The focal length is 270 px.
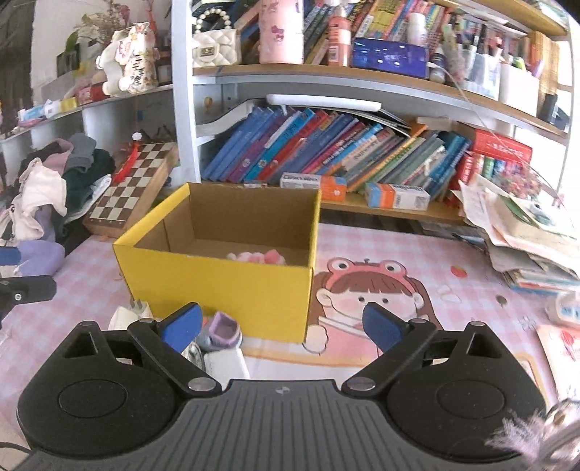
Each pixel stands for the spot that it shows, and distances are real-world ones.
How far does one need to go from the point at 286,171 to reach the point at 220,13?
413 mm

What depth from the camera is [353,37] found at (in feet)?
1.38

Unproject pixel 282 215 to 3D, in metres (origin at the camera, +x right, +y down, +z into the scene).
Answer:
(0.002, -0.044, 0.462)

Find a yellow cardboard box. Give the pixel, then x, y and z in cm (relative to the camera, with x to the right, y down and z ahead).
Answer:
(217, 279), at (-6.7, 4.1, 27.9)

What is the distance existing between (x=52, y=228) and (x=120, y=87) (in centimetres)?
35.0

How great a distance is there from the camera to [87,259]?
0.45 m

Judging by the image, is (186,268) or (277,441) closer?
(277,441)

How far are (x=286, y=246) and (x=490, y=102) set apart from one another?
52.9cm

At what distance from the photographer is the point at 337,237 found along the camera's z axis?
0.54 metres

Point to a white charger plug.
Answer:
[127,317]

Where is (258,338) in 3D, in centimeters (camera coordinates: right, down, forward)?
(-2.9, 12.2, 32.4)

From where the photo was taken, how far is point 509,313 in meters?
0.33

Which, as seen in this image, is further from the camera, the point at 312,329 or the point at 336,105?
the point at 336,105

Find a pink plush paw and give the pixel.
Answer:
[261, 256]

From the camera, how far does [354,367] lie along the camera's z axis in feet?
0.94

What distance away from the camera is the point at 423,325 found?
8.4 cm

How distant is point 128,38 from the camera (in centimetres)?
39.6

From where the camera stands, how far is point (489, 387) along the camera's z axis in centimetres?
4.4

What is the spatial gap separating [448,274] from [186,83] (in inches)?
25.40

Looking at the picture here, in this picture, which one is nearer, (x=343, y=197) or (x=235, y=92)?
(x=343, y=197)
